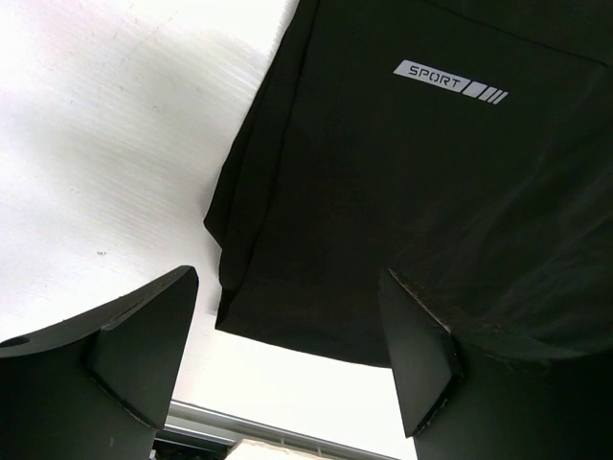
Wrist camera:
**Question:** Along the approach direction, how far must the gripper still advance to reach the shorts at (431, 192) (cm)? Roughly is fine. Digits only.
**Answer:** 10

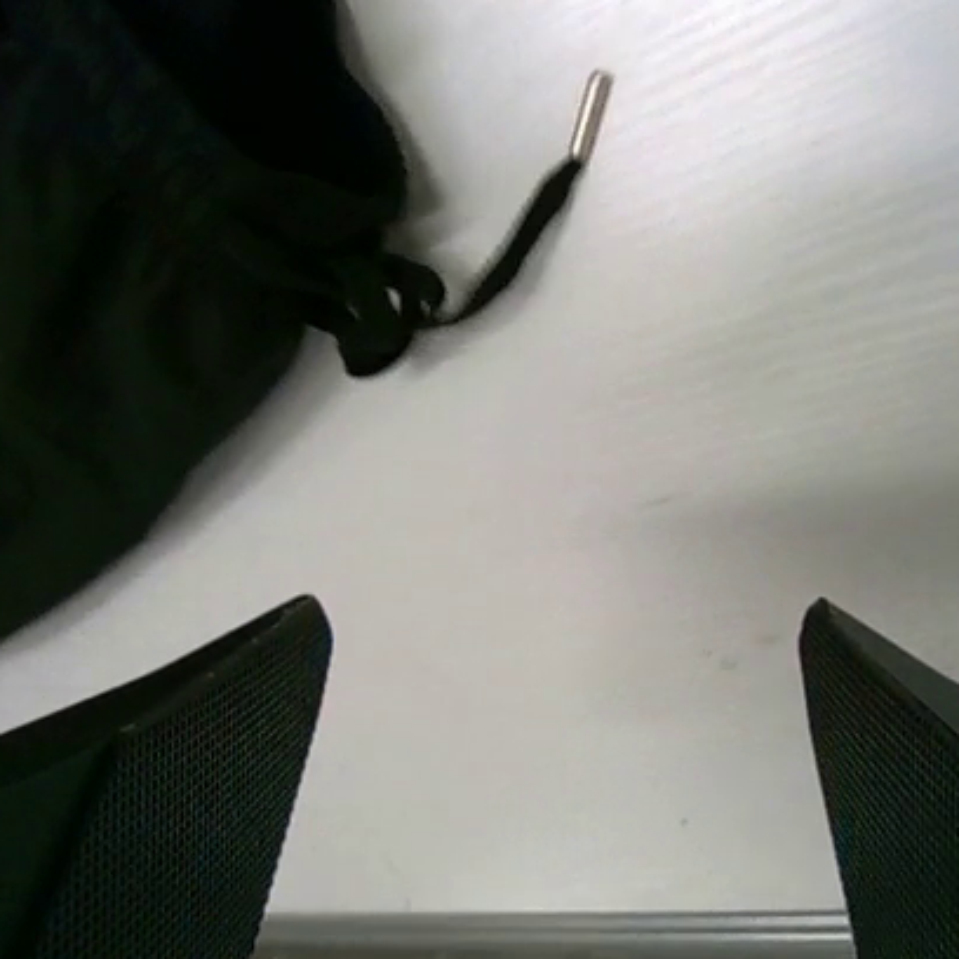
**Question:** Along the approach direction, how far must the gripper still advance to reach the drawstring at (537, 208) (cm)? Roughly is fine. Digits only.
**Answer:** 13

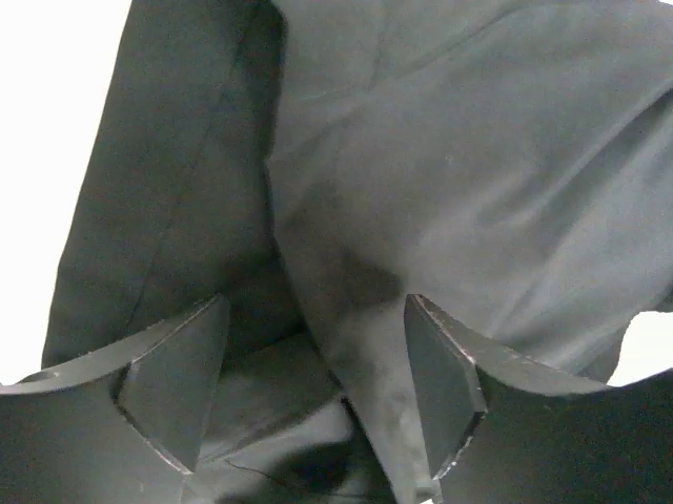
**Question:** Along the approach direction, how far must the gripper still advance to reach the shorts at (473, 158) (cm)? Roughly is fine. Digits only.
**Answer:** 4

